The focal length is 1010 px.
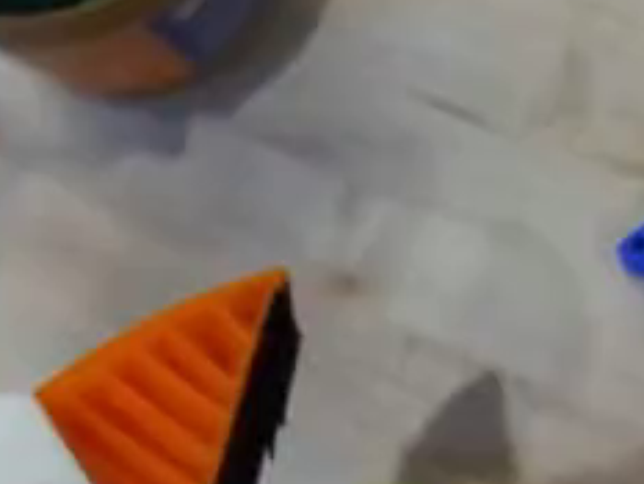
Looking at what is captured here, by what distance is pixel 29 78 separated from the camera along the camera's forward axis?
459 mm

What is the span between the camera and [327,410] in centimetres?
39.7

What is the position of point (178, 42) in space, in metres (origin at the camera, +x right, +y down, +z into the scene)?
(-0.051, -0.073, 0.388)

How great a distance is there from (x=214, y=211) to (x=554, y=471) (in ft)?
0.564

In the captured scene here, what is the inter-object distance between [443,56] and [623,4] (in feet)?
0.255

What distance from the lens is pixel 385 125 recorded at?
41.8 centimetres

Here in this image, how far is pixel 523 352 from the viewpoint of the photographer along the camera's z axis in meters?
0.384

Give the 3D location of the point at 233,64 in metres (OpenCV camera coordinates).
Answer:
(-0.035, -0.074, 0.439)

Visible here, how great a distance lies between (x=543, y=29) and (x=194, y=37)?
13.9 centimetres

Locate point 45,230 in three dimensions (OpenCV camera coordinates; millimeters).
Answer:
(-110, -4, 441)

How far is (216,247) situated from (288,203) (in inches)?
1.33

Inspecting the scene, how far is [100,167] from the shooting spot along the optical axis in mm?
442

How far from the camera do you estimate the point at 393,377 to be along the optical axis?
394mm

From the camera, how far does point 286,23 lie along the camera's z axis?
0.438m

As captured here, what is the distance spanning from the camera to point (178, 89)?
433 millimetres

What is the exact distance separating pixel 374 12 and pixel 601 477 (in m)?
0.212

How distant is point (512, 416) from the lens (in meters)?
0.380

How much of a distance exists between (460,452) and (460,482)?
0.011 meters
